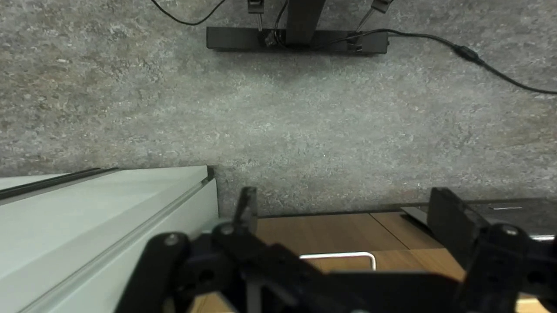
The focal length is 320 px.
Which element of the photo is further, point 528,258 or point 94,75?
point 94,75

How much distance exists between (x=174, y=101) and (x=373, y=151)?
2.483 feet

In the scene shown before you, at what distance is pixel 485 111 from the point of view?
1142 mm

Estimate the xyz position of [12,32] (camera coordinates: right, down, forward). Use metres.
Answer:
(-0.972, -0.453, 1.165)

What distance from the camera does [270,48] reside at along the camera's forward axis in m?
1.093

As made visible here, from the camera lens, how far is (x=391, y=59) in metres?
1.132

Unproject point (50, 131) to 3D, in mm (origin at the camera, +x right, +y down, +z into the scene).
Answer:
(-871, -95, 1213)

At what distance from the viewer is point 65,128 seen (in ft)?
3.973

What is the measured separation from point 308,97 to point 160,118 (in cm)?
55.8

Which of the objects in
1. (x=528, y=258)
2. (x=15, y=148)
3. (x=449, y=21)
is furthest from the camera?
(x=15, y=148)

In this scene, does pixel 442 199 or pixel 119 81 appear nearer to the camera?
pixel 442 199

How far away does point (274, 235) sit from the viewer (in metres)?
0.920

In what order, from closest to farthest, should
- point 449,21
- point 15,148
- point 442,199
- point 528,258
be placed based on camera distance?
point 528,258 < point 442,199 < point 449,21 < point 15,148

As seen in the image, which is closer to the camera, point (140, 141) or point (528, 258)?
point (528, 258)

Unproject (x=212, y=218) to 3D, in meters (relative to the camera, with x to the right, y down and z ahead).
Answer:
(-0.231, 0.210, 1.095)

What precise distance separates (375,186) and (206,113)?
2.259 ft

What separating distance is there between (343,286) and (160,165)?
4.031 feet

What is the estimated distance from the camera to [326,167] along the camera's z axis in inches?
47.01

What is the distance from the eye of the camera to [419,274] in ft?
0.308

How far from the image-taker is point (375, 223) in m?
0.964

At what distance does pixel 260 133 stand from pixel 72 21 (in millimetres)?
791

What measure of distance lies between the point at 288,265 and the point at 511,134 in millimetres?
1352

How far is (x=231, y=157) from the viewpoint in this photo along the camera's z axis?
120.1 cm
